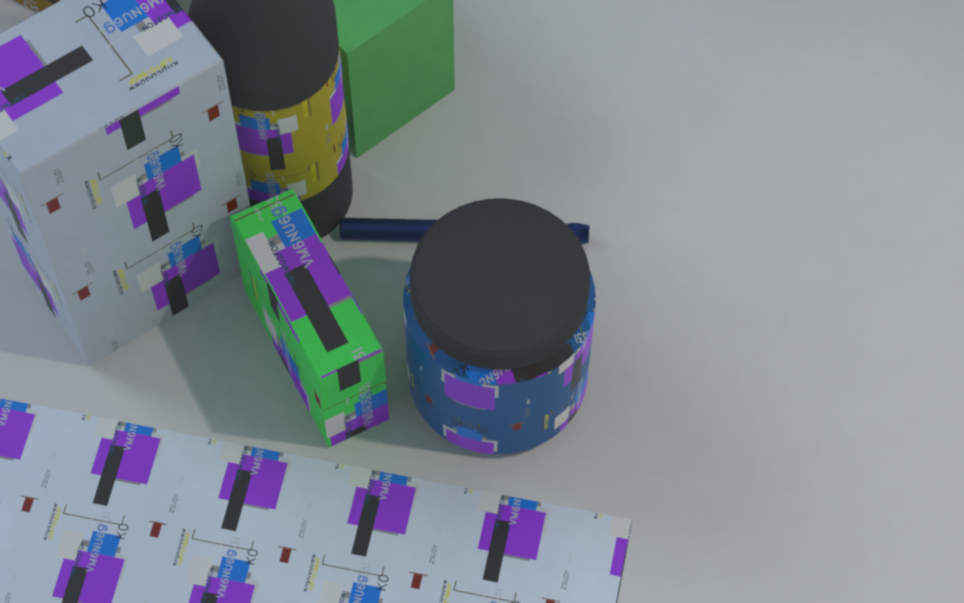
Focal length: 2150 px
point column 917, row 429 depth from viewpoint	93.7 cm.
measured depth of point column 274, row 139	89.5 cm.
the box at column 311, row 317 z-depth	88.3 cm.
